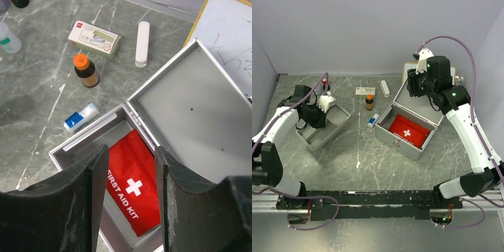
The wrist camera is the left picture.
> How far forward of the tool tip is the orange cap at pixel (80, 60), along the tool axis (m)? Leave out the unit.
0.277
> How far forward of the tool tip is the small carton at pixel (94, 38), along the tool axis (m)? Leave out the unit.
0.384
> How far forward of the tool tip is the white stick at pixel (143, 36), along the tool axis (m)? Leave out the unit.
0.386
> How far forward of the tool tip is the blue-and-white tube at pixel (81, 116), along the tool axis (m)? Leave out the unit.
0.222
> How far forward of the tool tip is the flat red first-aid pouch at pixel (135, 189), along the tool axis (m)? Leave out the unit.
0.080
> Is the orange cap at pixel (80, 60) right of the gripper or left of it?
left
